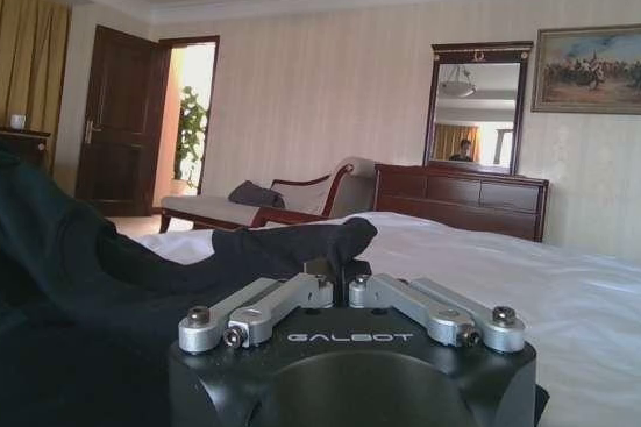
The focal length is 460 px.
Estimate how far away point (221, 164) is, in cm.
474.7
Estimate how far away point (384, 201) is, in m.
3.34
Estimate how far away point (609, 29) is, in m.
3.11
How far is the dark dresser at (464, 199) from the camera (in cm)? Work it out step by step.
Physical span ≈ 111.9 cm
Edges: (376, 186), (544, 211)
Span in pixels = sqrt((544 - 376)^2 + (211 - 186)^2) = 170 px
Depth = focal length * physical span / span in pixels = 460 * 111.9 / 170 = 302.8 cm
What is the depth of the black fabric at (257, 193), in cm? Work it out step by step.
Physical span ≈ 45.1 cm
Edges: (234, 190), (282, 198)
Span in pixels = sqrt((282 - 234)^2 + (198 - 190)^2) = 49 px
Depth = focal length * physical span / span in pixels = 460 * 45.1 / 49 = 423.4 cm
